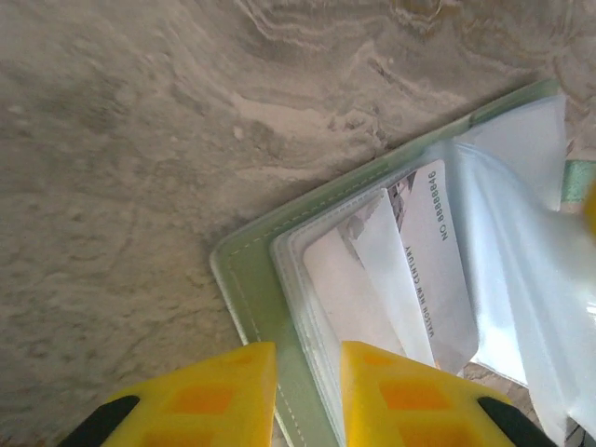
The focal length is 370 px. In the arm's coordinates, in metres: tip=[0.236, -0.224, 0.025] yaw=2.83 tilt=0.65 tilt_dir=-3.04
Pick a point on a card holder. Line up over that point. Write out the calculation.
Card holder: at (244, 289)
Going straight down, the gripper lands at: (282, 341)
Gap right in the picture ≈ -0.010 m
Gap up in the picture ≈ 0.019 m
Picture right, in the arm's axes = (cos(yaw), sin(yaw)) = (cos(2.83), sin(2.83)) = (-0.952, 0.307)
Picture up, in the arm's axes = (-sin(yaw), cos(yaw)) = (-0.307, -0.952)
Move = gap right × picture right + gap up × picture up = -0.010 × (-0.952, 0.307) + 0.019 × (-0.307, -0.952) = (0.004, -0.021) m
Target = tip + move = (0.236, -0.224) + (0.004, -0.021) = (0.240, -0.245) m
Length of the move = √(0.004² + (-0.021)²) = 0.021 m
Already lined up (within 0.02 m)? 0.021 ≥ 0.02, so no
